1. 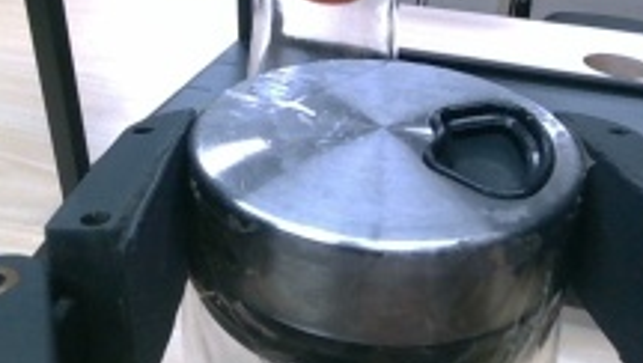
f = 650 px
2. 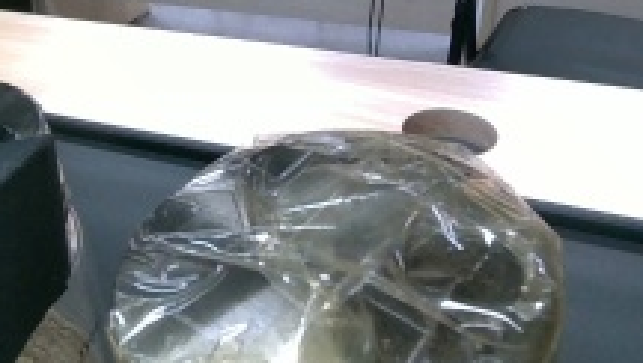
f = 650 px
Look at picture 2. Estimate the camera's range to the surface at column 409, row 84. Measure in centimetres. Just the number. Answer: 45.0
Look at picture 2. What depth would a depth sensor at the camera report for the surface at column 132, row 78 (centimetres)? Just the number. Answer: 45.7
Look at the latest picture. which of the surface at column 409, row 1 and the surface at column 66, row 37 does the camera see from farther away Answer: surface at column 409, row 1
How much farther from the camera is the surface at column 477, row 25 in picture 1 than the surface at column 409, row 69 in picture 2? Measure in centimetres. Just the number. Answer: 14.4
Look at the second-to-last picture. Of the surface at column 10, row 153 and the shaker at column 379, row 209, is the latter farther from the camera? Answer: nope
